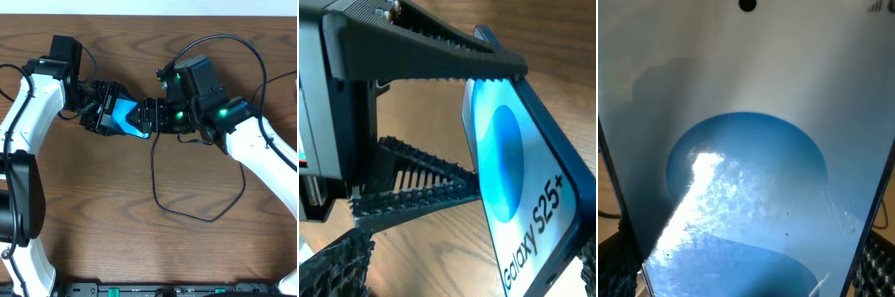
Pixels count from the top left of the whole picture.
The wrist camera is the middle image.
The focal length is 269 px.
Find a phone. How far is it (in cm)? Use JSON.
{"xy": [531, 165], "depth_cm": 9.8}
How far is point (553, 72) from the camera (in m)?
0.243
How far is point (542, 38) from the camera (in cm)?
24.8
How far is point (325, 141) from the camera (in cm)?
9.8
